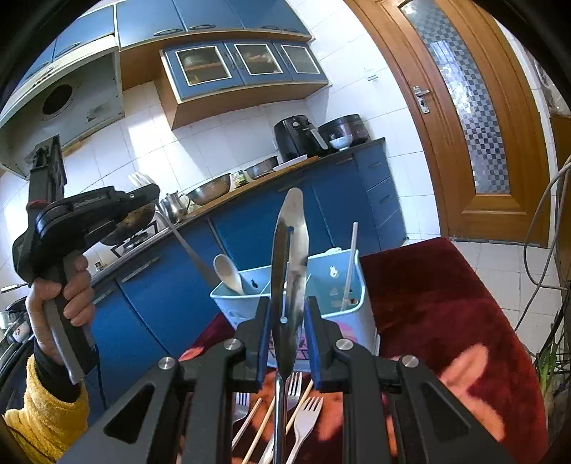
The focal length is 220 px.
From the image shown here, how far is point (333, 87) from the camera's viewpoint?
1.30 m

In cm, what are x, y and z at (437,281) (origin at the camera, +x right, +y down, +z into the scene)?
(25.6, 5.7, 30.3)

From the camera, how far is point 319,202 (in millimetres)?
984

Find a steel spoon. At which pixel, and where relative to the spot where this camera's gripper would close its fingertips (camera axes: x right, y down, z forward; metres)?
(291,257), offset (0.002, -0.031, -0.002)

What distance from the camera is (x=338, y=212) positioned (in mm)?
1060

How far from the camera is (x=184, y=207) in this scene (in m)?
1.01

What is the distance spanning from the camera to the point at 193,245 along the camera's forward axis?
683 mm

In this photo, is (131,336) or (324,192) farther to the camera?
(324,192)

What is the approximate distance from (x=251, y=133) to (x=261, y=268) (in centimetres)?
129.8

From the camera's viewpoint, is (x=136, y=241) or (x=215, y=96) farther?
(x=215, y=96)

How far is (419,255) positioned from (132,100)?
5.110 feet

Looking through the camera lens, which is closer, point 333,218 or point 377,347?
point 377,347

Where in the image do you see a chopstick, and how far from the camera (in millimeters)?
[349,268], 232 millimeters

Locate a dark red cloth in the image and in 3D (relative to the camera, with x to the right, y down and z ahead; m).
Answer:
[446, 303], at (0.239, 0.083, 0.255)

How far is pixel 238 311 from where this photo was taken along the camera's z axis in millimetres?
261

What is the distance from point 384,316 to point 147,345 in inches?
28.84

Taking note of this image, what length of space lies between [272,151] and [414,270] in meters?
1.30

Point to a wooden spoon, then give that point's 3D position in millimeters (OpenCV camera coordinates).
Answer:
(228, 273), at (-83, 37, 309)

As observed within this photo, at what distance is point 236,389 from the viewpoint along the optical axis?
67mm

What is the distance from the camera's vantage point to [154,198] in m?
0.22

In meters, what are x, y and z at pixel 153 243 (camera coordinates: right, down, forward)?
(-0.415, -0.013, 0.597)
